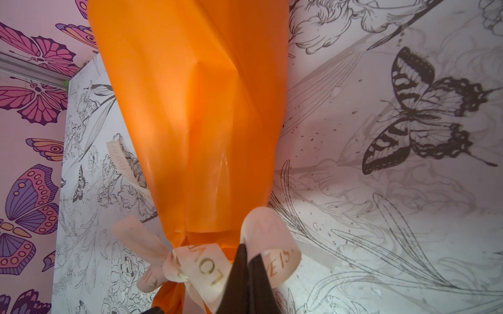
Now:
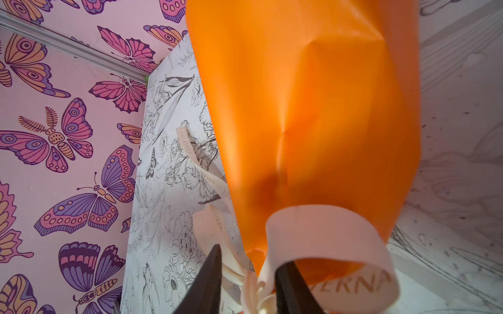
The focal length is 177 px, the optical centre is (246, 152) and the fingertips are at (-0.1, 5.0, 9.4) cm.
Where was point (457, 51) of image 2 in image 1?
[327, 83]
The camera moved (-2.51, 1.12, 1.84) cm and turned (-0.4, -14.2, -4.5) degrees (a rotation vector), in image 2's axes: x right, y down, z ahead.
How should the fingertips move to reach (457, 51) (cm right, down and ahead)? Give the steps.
Match in image 1: (327, 83)
Lens distortion: small
Without the rotation = (327, 83) rotated by (0.4, 14.2, 4.5) degrees = (395, 79)
Shift in x = 395 - 457 = -62 px
Pixels from centre = 395 - 246 = 149 px
Depth = (focal length * move right - pixels from centre * move ahead) / shift = (177 * (-2.51) - 149 * 1.84) / (-62) = (-444.27 - 274.16) / (-62) = -718.43 / (-62) = 11.6 cm
Right of the camera ≈ 13.8 cm
Down from the camera ≈ -6.2 cm
From the fingertips = (right, down, depth) - fingertips = (13.8, -6.2, 11.6) - (-0.1, 5.0, 9.4) = (13.9, -11.2, 2.2) cm
Would closing now pinch that exact spot? no
